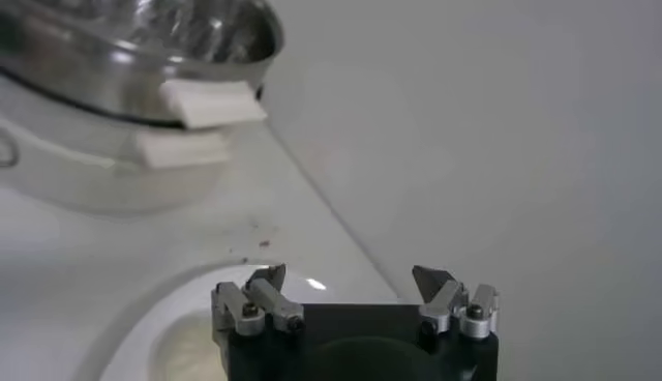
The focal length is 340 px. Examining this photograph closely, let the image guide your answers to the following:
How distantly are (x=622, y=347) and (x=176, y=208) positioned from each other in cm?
50.1

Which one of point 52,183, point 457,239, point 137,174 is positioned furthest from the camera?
point 457,239

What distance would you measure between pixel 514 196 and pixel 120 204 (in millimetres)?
442

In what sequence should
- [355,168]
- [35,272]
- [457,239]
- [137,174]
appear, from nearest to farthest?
[35,272], [137,174], [457,239], [355,168]

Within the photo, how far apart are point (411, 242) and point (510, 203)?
153mm

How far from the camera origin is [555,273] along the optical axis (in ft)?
1.22

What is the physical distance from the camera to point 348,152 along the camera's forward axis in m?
0.54

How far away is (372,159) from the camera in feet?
1.69

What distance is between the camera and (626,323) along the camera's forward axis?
33.5 centimetres

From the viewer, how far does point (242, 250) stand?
1.341ft

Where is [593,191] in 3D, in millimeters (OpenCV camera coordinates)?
(258, -1, 335)

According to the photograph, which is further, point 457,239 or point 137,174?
point 457,239

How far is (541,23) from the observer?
1.115 ft

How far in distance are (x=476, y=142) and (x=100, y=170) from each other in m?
0.44

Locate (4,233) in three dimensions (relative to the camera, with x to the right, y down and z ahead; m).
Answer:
(-0.299, 0.037, 0.305)

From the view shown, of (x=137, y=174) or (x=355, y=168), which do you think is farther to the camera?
(x=355, y=168)

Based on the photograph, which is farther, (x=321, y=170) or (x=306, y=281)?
(x=321, y=170)

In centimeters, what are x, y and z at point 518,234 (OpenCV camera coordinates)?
(21.5, 5.0, 39.3)

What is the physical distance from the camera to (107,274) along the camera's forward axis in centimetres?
32.5

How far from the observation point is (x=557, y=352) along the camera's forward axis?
1.267 feet

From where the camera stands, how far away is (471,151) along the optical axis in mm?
416

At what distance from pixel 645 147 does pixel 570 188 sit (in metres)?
0.07

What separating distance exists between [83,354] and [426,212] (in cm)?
40.4
